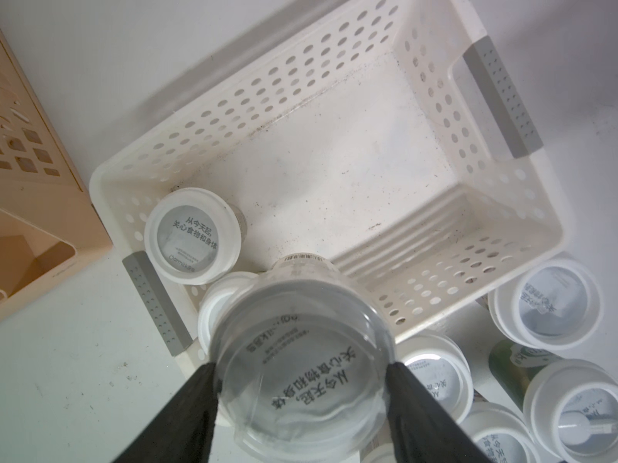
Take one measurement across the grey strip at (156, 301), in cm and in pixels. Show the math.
True size ≈ 7.8 cm
Edge pixels: (131, 253), (183, 350)
Apparent size = √((183 - 131)² + (350 - 253)²) = 110 px
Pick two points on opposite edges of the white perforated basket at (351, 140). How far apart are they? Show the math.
True size ≈ 21.3 cm
Edge pixels: (256, 60), (412, 334)
Apparent size = √((412 - 256)² + (334 - 60)²) = 315 px
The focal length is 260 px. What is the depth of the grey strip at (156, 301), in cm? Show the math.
Depth = focal length · true size / apparent size = 260 · 7.8 / 110 = 18.4 cm
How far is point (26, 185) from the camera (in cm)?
21.7
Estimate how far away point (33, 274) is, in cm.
26.6
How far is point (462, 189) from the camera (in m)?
0.254
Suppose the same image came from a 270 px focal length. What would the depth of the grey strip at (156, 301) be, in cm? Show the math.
Depth = focal length · true size / apparent size = 270 · 7.8 / 110 = 19.1 cm
